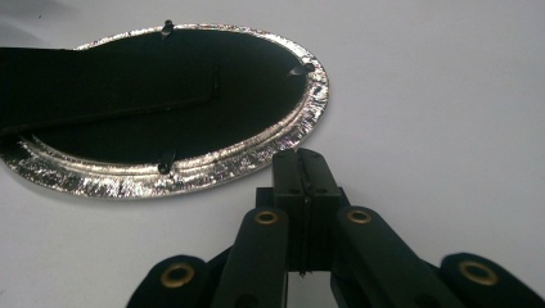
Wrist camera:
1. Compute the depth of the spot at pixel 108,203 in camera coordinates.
5.0 in
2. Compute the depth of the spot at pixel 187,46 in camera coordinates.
6.9 in
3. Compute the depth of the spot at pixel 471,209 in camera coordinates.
4.9 in
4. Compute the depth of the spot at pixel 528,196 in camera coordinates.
5.1 in
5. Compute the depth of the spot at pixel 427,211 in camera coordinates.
4.9 in
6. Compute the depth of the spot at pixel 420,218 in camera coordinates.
4.8 in
